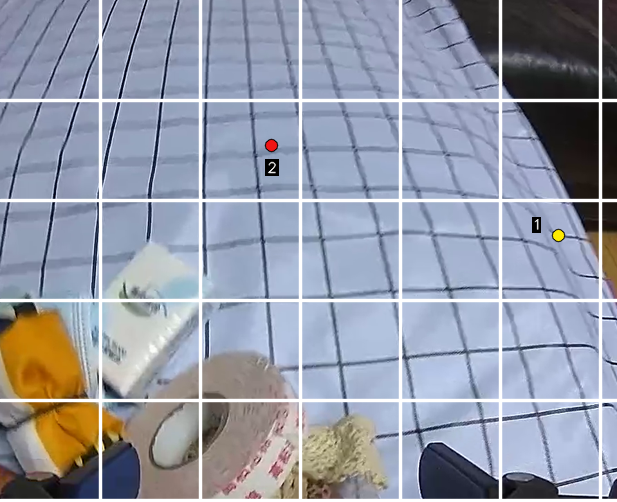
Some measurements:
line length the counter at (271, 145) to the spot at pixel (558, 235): 0.232 metres
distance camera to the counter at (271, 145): 0.346 metres
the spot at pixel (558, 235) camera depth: 0.378 metres
